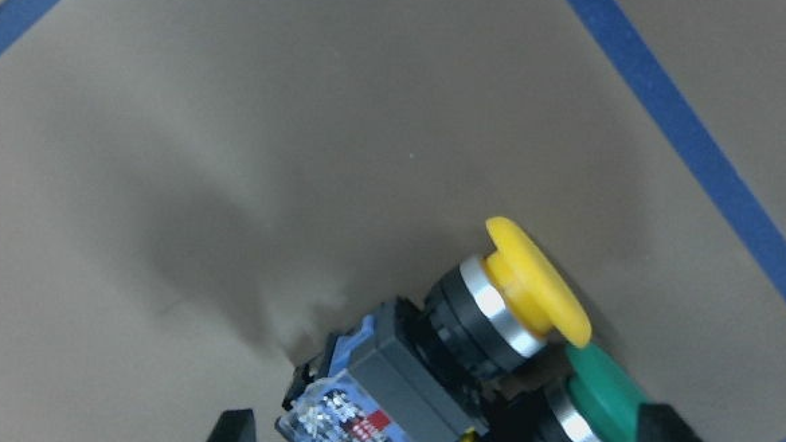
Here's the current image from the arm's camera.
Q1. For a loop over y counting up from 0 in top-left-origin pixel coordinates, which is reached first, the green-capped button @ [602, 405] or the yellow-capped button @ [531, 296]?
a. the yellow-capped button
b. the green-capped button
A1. a

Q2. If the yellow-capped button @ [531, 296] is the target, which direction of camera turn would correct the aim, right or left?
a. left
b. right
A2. b

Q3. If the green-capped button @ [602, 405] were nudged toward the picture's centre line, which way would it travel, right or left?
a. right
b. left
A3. b

